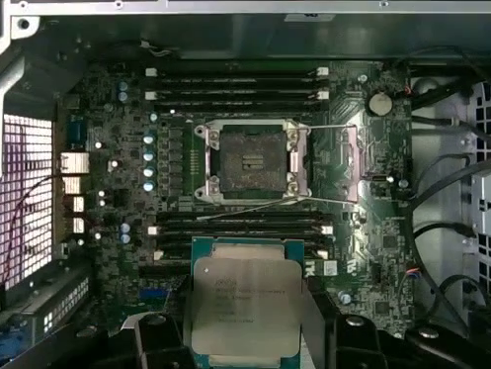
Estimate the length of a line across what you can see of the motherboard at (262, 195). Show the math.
Real span: about 29.5 cm
Endpoints: (65, 192), (408, 198)
Span in pixels = sqrt((408 - 65)^2 + (198 - 192)^2) = 343 px
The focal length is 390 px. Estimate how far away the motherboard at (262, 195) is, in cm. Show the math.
Distance = focal length * real span / span in pixels = 390 * 29.5 / 343 = 33.5 cm
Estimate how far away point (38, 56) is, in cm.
23.2
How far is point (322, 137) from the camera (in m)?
0.350
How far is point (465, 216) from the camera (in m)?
0.365
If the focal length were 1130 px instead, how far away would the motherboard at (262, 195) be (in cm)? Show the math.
Distance = focal length * real span / span in pixels = 1130 * 29.5 / 343 = 97.2 cm
